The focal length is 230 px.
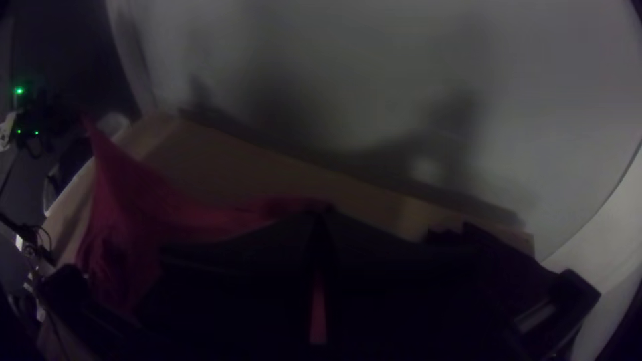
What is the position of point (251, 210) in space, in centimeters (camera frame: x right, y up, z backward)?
(-10.5, -8.7, -32.7)

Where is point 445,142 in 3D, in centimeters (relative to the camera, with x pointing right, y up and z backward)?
(24.7, 2.1, -41.1)

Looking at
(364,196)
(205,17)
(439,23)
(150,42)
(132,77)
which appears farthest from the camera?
(132,77)

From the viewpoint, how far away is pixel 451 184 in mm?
464

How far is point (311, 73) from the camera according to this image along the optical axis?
458 millimetres

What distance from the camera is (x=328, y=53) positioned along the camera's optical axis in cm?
41.1

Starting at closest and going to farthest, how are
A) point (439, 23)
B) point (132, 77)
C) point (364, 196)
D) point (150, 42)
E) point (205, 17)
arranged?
point (439, 23)
point (364, 196)
point (205, 17)
point (150, 42)
point (132, 77)

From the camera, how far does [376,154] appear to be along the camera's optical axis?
1.702ft

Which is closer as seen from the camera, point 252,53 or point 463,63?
point 463,63

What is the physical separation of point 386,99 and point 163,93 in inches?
40.08

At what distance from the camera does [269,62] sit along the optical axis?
0.491 m

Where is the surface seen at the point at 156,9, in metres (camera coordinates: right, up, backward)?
(-0.610, 0.533, -0.552)

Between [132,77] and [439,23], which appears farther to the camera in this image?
[132,77]

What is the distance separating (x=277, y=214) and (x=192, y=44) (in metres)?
0.604

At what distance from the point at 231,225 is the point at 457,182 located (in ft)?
1.528

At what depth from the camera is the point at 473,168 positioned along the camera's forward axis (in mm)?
412

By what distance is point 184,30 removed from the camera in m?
0.555

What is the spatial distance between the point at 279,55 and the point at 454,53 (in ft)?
1.151

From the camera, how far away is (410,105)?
0.402 meters

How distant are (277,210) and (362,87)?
0.902 ft

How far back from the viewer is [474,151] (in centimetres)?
38.7

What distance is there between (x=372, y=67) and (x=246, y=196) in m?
0.333

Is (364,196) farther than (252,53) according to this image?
No
